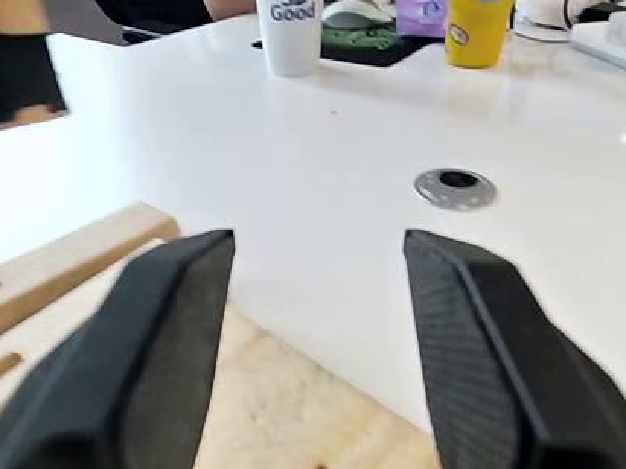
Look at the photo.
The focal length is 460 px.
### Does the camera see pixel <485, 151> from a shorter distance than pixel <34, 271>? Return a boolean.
False

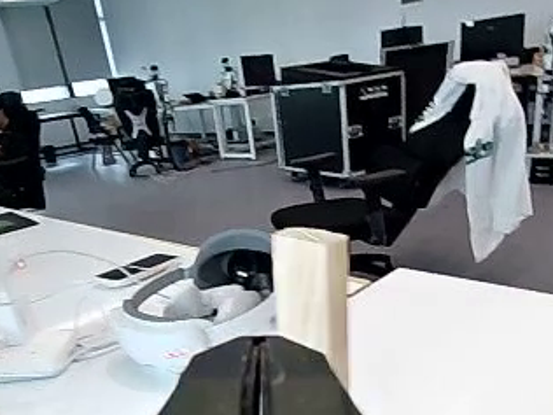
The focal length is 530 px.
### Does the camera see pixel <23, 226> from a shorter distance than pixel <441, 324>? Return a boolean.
False

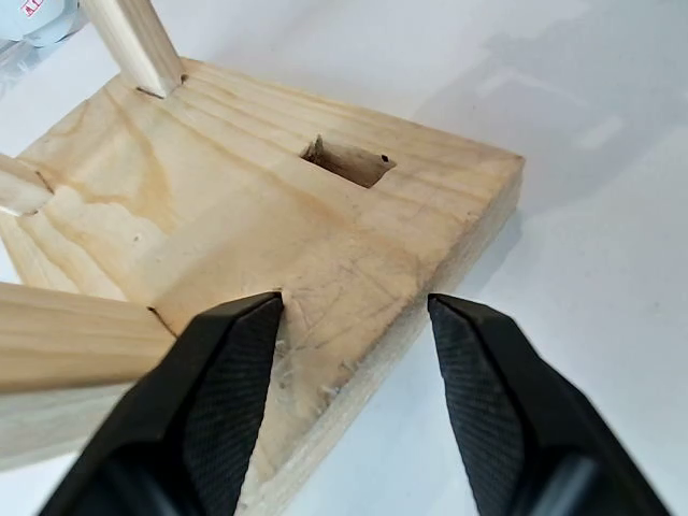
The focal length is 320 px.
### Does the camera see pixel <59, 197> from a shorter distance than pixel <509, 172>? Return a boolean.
False

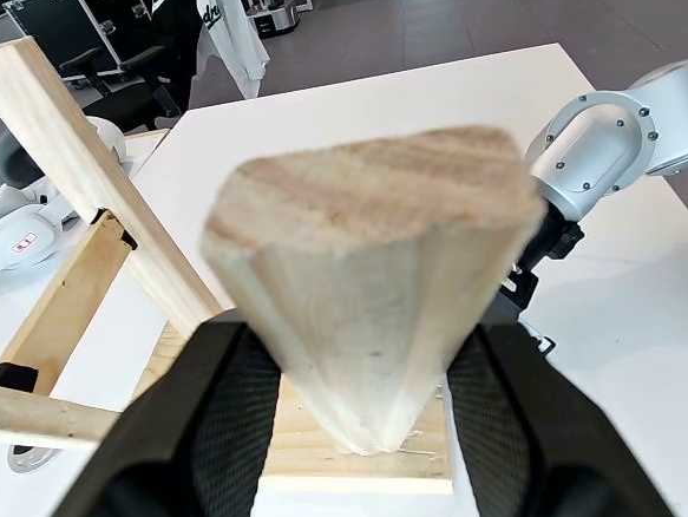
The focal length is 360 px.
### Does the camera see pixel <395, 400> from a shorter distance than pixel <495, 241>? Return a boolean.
False

